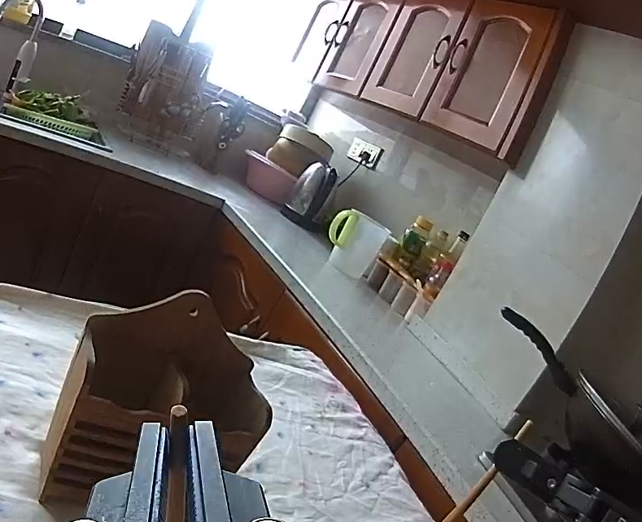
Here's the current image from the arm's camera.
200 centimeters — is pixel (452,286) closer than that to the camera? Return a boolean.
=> true
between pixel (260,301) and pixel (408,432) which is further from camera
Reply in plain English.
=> Looking at pixel (260,301) and pixel (408,432), the one further back is pixel (260,301).
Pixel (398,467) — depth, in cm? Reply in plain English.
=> Pixel (398,467) appears at a camera distance of 68.8 centimeters.
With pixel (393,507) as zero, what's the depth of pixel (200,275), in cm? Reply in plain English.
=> Behind pixel (393,507), at a greater camera distance, sits pixel (200,275), by 84.2 centimeters.
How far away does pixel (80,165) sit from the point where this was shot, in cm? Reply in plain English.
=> The camera sees pixel (80,165) at a depth of 119.1 centimeters.
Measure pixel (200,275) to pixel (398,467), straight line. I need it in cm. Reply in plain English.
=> A straight line from pixel (200,275) to pixel (398,467) would be 91.3 centimeters long.
